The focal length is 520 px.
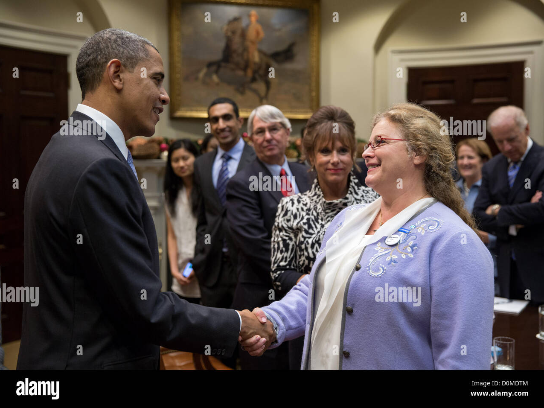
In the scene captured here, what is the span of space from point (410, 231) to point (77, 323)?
1.02 m

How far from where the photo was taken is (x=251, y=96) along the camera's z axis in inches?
281

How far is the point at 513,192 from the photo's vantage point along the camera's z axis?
3.70 meters

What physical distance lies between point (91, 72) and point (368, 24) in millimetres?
6285

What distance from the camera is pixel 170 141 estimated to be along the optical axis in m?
6.46

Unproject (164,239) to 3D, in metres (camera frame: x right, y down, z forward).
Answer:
(-1.28, 0.42, 6.22)

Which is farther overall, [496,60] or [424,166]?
[496,60]

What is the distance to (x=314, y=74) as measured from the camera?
23.9 feet

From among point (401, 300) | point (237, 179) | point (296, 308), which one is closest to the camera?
point (401, 300)

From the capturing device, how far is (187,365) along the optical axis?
232 centimetres

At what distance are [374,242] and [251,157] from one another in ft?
7.81

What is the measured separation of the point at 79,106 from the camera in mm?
1616

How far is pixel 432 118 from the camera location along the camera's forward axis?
5.80ft

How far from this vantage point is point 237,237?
2.97 meters

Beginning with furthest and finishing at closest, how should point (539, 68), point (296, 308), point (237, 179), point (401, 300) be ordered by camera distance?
point (539, 68), point (237, 179), point (296, 308), point (401, 300)

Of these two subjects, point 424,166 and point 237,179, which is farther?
point 237,179

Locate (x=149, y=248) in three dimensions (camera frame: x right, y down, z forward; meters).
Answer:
(-0.37, 0.14, 1.60)

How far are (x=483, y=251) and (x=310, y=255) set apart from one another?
3.18ft

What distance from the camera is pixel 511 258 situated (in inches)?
139

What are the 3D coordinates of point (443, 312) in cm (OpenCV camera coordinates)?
(49, 31, 148)

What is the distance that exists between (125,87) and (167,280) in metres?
4.50

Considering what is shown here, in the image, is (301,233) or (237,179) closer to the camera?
(301,233)

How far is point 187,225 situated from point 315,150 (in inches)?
87.6
